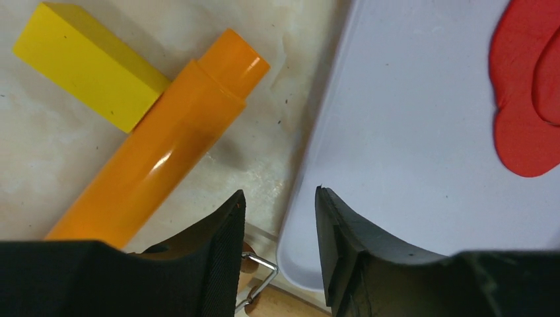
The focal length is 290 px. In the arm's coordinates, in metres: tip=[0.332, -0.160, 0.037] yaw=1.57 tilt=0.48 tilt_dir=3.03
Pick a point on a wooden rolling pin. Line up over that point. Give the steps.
Wooden rolling pin: pixel (275, 304)
Where the gripper would land: (282, 176)
Gap right in the picture ~ -0.006 m
Gap up in the picture ~ -0.087 m
Picture right, in the arm's axes = (cos(yaw), sin(yaw)) = (cos(1.57), sin(1.57)) = (0.001, 1.000)
Picture up, in the arm's axes = (-sin(yaw), cos(yaw)) = (-1.000, 0.001)
Move = gap right * picture right + gap up * picture up = -0.006 * (0.001, 1.000) + (-0.087) * (-1.000, 0.001) = (0.087, -0.006) m
Target = tip + move = (0.332, -0.160) + (0.087, -0.006) = (0.419, -0.166) m
Length of the move = sqrt(0.087**2 + (-0.006)**2) = 0.087 m
Already lined up (within 0.02 m)? 0.087 >= 0.02, so no
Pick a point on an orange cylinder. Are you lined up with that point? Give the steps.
Orange cylinder: pixel (199, 105)
Where the gripper would land: (282, 176)
Gap right in the picture ~ -0.037 m
Gap up in the picture ~ 0.049 m
Picture right, in the arm's axes = (cos(yaw), sin(yaw)) = (cos(1.57), sin(1.57)) = (0.001, 1.000)
Picture up, in the arm's axes = (-sin(yaw), cos(yaw)) = (-1.000, 0.001)
Move = gap right * picture right + gap up * picture up = -0.037 * (0.001, 1.000) + 0.049 * (-1.000, 0.001) = (-0.049, -0.037) m
Target = tip + move = (0.332, -0.160) + (-0.049, -0.037) = (0.283, -0.197) m
Length of the move = sqrt((-0.049)**2 + (-0.037)**2) = 0.061 m
Lined up (within 0.02 m)? 0.061 >= 0.02, so no
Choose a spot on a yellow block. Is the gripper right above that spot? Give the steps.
Yellow block: pixel (67, 45)
Where the gripper would land: (282, 176)
Gap right in the picture ~ -0.085 m
Gap up in the picture ~ 0.073 m
Picture right, in the arm's axes = (cos(yaw), sin(yaw)) = (cos(1.57), sin(1.57)) = (0.001, 1.000)
Picture up, in the arm's axes = (-sin(yaw), cos(yaw)) = (-1.000, 0.001)
Move = gap right * picture right + gap up * picture up = -0.085 * (0.001, 1.000) + 0.073 * (-1.000, 0.001) = (-0.073, -0.085) m
Target = tip + move = (0.332, -0.160) + (-0.073, -0.085) = (0.259, -0.245) m
Length of the move = sqrt((-0.073)**2 + (-0.085)**2) = 0.112 m
Lined up (within 0.02 m)? 0.112 >= 0.02, so no
